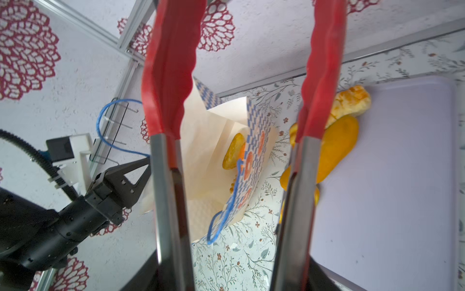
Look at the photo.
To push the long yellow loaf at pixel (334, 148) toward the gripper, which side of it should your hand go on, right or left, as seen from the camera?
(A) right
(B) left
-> A
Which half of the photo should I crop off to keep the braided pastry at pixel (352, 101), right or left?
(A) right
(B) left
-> B
